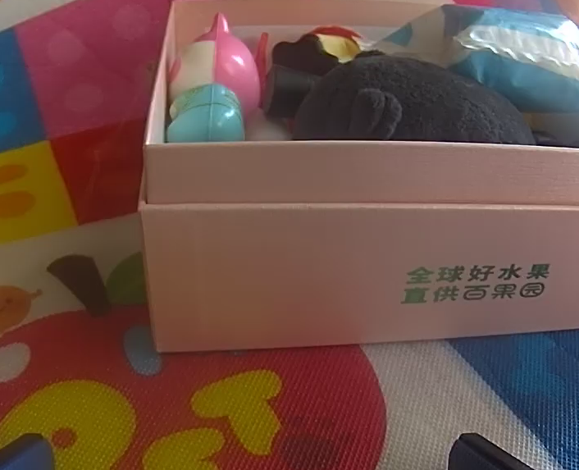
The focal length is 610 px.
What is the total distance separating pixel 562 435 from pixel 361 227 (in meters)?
0.084

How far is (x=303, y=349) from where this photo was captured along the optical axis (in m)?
0.185

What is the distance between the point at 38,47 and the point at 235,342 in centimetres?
25.7

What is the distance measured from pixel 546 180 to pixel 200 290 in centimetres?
10.2

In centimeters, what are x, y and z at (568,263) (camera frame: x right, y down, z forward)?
(8.8, 0.7, 17.9)

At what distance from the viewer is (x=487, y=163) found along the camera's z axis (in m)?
0.158

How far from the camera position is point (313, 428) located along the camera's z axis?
0.160 m

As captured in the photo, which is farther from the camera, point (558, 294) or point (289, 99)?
point (289, 99)

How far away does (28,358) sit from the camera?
17.6cm

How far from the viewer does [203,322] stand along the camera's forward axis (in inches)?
6.88

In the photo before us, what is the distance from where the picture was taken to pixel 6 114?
32.4 centimetres

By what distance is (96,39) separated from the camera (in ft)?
1.135

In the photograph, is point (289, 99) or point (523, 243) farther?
point (289, 99)

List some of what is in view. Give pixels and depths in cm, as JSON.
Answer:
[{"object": "black plush toy", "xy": [412, 105], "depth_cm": 19.1}, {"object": "pink box", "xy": [427, 269], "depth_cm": 17.3}, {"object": "blue tissue pack", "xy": [527, 61], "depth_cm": 20.6}]

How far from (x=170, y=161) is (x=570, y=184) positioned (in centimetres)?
11.1

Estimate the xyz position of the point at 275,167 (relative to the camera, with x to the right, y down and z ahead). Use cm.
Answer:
(-0.3, -1.7, 15.2)

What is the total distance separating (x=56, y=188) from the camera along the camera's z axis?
0.267m

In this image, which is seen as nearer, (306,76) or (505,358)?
(505,358)
